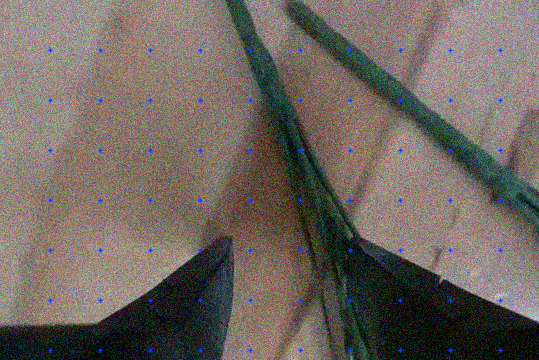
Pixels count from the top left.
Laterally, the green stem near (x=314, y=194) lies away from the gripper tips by 0.5 cm right.
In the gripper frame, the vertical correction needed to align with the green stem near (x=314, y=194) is 1.8 cm up.
